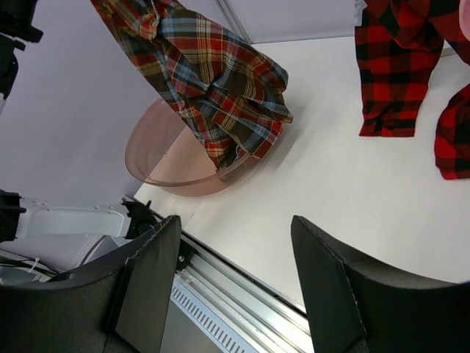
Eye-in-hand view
Question: Measure the gap from the fingertips to the multicolour plaid shirt at (x=222, y=86). Use cm. No need to be exact.
Answer: 44

